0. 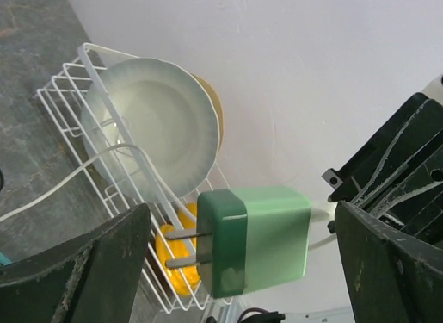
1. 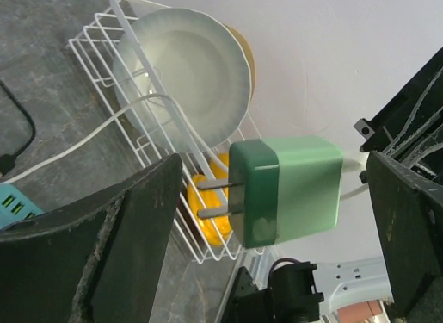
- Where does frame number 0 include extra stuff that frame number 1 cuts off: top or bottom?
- Top.
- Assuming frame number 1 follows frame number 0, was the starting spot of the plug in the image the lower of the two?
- Yes.
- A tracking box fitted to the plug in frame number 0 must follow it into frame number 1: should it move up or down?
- Up.
